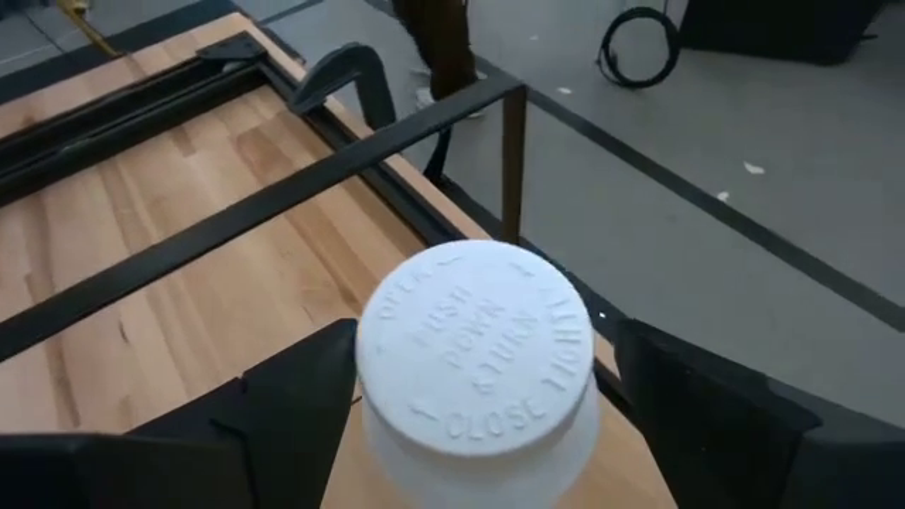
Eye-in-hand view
- the white cap left/right from fingers (millimetres): left: 4
- range to the white cap (millimetres): 96
